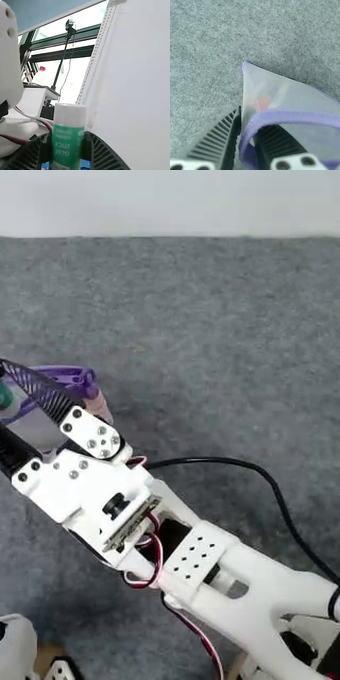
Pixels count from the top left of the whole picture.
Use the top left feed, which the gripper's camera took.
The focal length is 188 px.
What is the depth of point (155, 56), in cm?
56.2
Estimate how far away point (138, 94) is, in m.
0.547
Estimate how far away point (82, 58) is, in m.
1.038
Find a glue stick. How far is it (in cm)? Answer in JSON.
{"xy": [65, 158], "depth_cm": 12.0}
